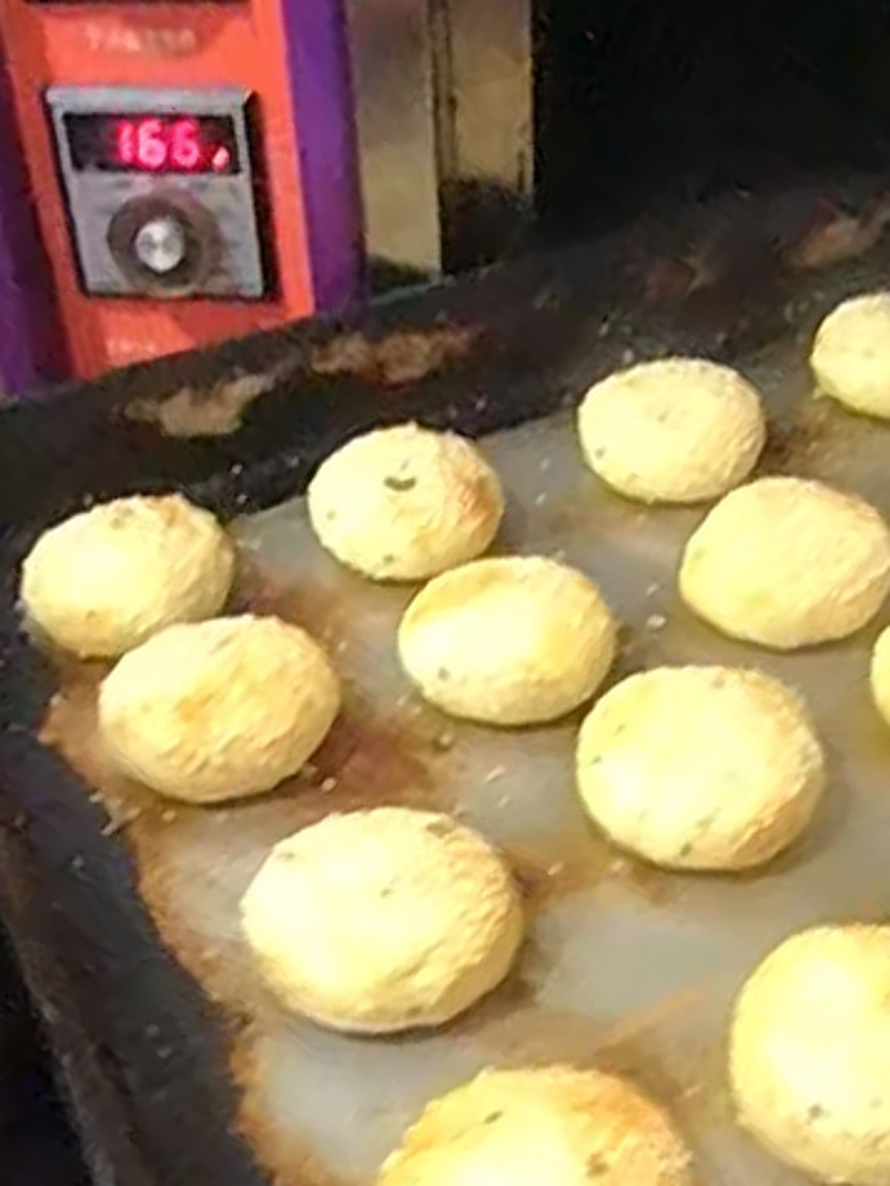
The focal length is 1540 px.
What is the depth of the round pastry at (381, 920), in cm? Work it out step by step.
Opposite edges: (239, 920), (526, 920)
True size ~ 6.8 cm
Apparent size = 526 - 239 = 287 px
Depth = focal length * true size / apparent size = 1540 * 6.8 / 287 = 36.5 cm
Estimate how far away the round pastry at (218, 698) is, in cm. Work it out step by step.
Opposite edges: (96, 710), (341, 710)
True size ~ 6.8 cm
Apparent size = 341 - 96 = 245 px
Depth = focal length * true size / apparent size = 1540 * 6.8 / 245 = 42.7 cm
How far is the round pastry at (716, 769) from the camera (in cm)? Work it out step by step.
Opposite edges: (574, 769), (826, 769)
True size ~ 6.5 cm
Apparent size = 826 - 574 = 252 px
Depth = focal length * true size / apparent size = 1540 * 6.5 / 252 = 39.7 cm
